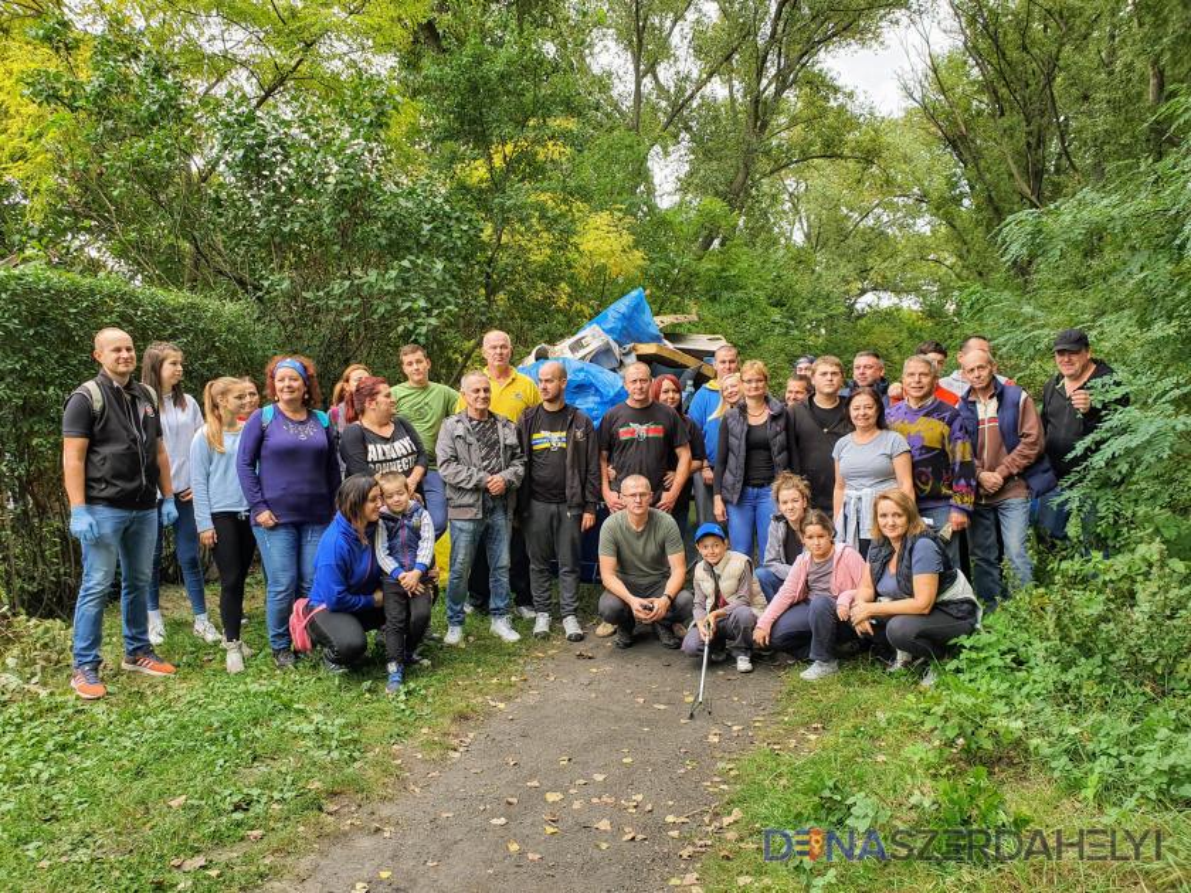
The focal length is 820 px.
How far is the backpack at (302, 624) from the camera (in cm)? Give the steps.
Opposite edges: (309, 598), (292, 646)
True size ≈ 33.5 cm
Size in pixels = √((309 - 292)² + (646 - 598)²) = 51 px
Distance = focal length · true size / size in pixels = 820 · 33.5 / 51 = 538.6 cm
